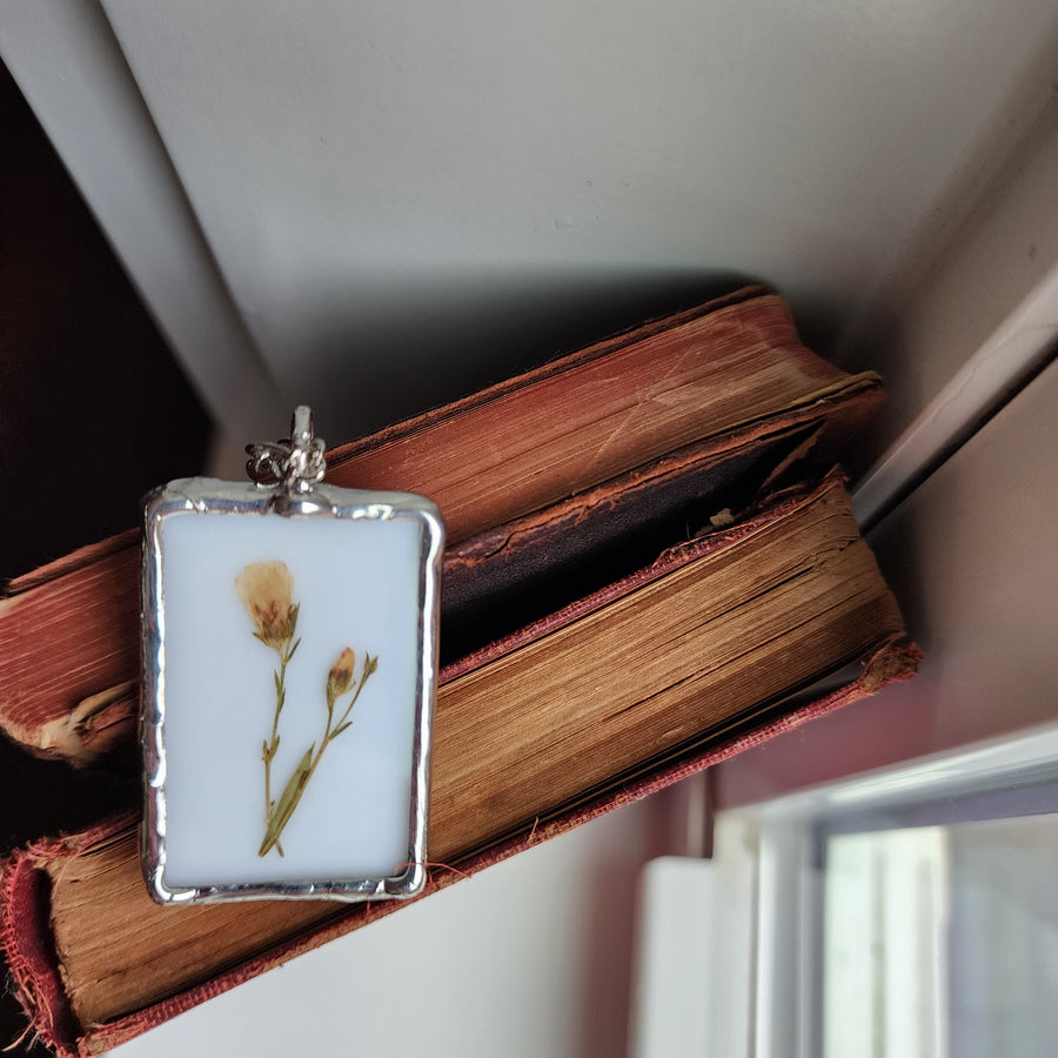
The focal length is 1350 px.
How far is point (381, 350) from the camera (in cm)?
21.1
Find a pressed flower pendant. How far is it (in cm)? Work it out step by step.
Location: (287, 682)
Opposite edges: (283, 894), (301, 407)
Size in pixels = sqrt((301 - 283)^2 + (894 - 407)^2) = 487 px
Real size: about 6.3 cm
Depth = focal length * real size / size in pixels = 1350 * 6.3 / 487 = 17.5 cm
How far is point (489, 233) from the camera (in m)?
0.180
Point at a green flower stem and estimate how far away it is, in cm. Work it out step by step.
Location: (275, 738)
Opposite edges: (278, 851), (292, 628)
Size in pixels = sqrt((292 - 278)^2 + (851 - 628)^2) = 223 px
Real size: about 2.9 cm
Depth = focal length * real size / size in pixels = 1350 * 2.9 / 223 = 17.6 cm
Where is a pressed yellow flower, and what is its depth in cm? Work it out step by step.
Location: (268, 601)
Opposite edges: (259, 562), (280, 648)
Size in pixels = sqrt((280 - 259)^2 + (648 - 562)^2) = 89 px
Real size: about 1.1 cm
Depth = focal length * real size / size in pixels = 1350 * 1.1 / 89 = 16.7 cm
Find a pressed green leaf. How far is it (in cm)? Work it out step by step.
Location: (288, 801)
Opposite edges: (261, 855), (315, 743)
Size in pixels = sqrt((315 - 261)^2 + (855 - 743)^2) = 124 px
Real size: about 1.6 cm
Depth = focal length * real size / size in pixels = 1350 * 1.6 / 124 = 17.4 cm
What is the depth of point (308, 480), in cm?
17.0
